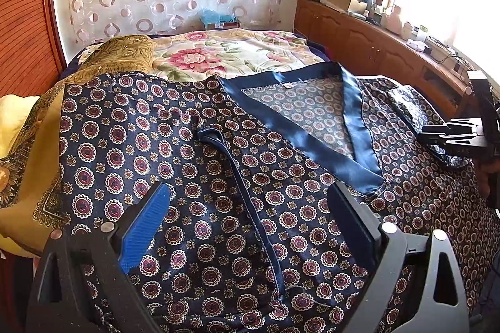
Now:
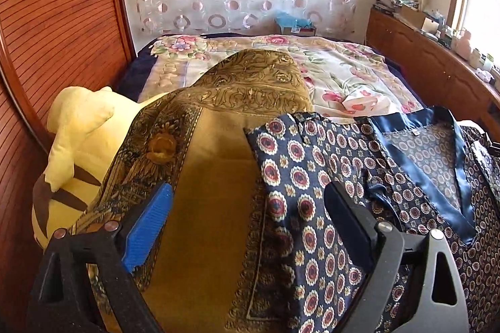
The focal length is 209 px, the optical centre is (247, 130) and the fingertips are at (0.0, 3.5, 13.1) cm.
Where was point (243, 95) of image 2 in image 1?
[94, 70]
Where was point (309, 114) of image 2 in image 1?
[129, 72]
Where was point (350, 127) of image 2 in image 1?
[191, 84]
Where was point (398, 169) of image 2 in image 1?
[248, 116]
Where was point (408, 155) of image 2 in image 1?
[272, 106]
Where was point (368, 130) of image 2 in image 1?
[213, 85]
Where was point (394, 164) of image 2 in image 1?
[243, 112]
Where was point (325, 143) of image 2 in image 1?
[146, 94]
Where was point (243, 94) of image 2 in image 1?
[94, 70]
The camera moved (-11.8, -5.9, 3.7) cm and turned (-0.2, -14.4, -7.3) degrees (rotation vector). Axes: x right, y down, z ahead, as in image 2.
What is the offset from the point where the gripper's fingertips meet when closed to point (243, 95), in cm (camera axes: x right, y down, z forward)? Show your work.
In image 1: (94, 70)
Lens distortion: too large to triangulate
Depth by eye ≈ 19.8 cm
Right of the camera = (x - centre x) · depth / focal length = (243 - 247) · 19.8 / 209 = -0.4 cm
Down from the camera = (y - centre y) · depth / focal length = (95 - 130) · 19.8 / 209 = -3.3 cm
From the fingertips = (right, down, depth) - fingertips = (-0.4, -3.3, 19.8) - (0.0, 3.5, 13.1) = (-0.4, -6.8, 6.7) cm
Would closing now pinch that exact spot? no
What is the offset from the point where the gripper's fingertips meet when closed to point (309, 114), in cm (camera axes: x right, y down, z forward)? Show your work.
In image 1: (129, 72)
Lens distortion: too large to triangulate
Depth by eye ≈ 17.2 cm
Right of the camera ≈ 5.3 cm
Down from the camera ≈ -1.4 cm
From the fingertips = (right, down, depth) - fingertips = (5.3, -1.4, 17.2) - (0.0, 3.5, 13.1) = (5.3, -4.9, 4.1) cm
Would closing now pinch that exact spot? no
